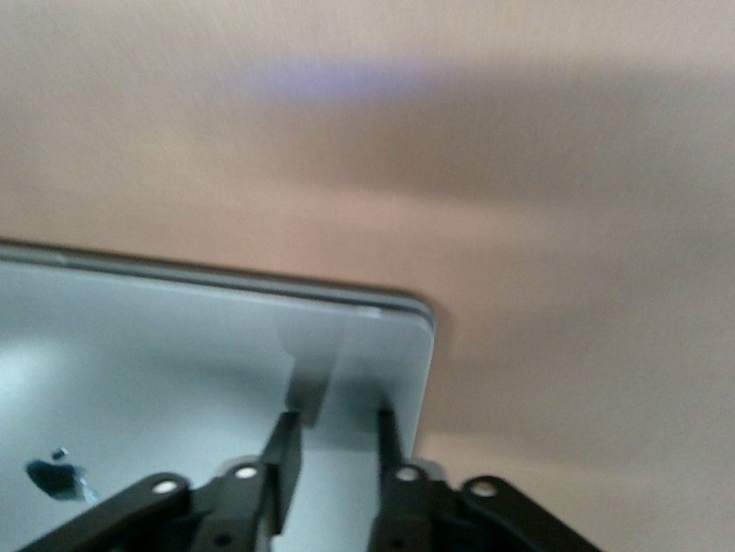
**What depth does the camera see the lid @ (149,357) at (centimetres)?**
16 centimetres

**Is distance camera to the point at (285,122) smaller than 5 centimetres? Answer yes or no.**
no

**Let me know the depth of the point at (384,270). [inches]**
6 inches

